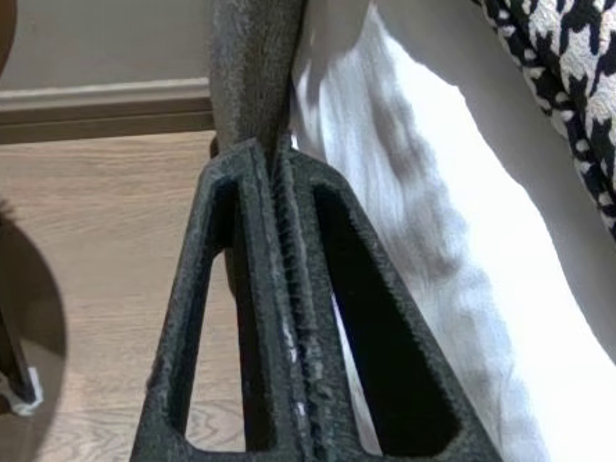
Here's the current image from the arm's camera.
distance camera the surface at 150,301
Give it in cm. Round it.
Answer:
94
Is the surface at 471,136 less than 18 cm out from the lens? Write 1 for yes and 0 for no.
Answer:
0
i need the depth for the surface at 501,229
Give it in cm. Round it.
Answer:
35
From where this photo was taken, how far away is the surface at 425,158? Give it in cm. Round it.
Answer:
39
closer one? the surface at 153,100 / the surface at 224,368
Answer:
surface at 224,368
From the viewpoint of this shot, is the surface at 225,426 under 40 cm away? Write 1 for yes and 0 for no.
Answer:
0
